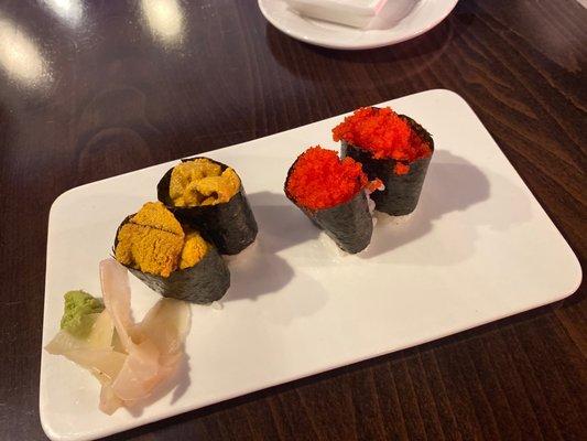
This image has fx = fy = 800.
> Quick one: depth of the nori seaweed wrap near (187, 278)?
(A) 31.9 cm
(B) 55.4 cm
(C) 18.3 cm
A
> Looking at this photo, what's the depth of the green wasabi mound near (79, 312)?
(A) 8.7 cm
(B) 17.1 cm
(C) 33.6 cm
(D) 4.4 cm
C
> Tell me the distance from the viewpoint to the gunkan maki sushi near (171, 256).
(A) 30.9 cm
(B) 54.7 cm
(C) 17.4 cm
A
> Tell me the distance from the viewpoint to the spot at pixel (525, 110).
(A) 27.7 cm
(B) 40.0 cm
B
